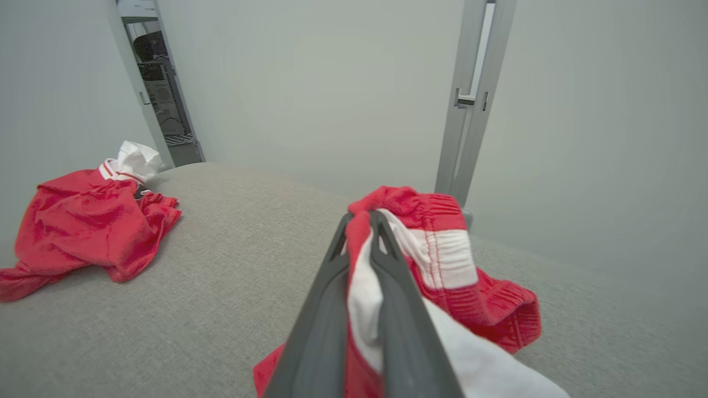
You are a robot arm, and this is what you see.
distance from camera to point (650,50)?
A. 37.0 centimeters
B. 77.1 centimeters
A
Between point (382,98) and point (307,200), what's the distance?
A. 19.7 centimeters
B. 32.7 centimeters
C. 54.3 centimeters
B
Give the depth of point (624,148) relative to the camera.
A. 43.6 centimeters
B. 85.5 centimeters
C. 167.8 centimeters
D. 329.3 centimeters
A
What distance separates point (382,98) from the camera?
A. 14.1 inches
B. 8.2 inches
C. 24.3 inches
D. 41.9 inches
C
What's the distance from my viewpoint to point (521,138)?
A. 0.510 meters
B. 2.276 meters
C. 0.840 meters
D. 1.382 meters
A
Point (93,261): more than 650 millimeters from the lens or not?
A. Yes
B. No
B
